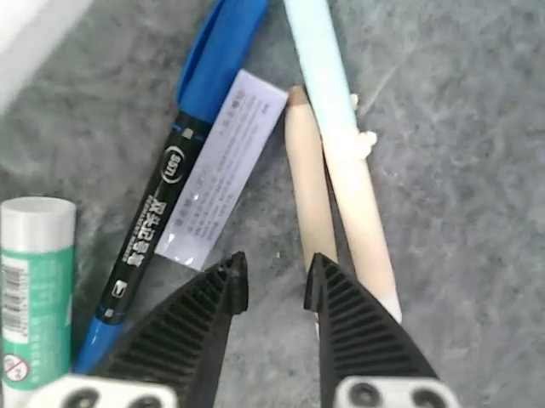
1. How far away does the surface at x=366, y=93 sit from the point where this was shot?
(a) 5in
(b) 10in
a
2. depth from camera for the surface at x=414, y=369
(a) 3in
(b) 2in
a
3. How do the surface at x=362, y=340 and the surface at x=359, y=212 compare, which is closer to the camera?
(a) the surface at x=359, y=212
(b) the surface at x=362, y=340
b
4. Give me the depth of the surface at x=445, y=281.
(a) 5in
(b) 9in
a
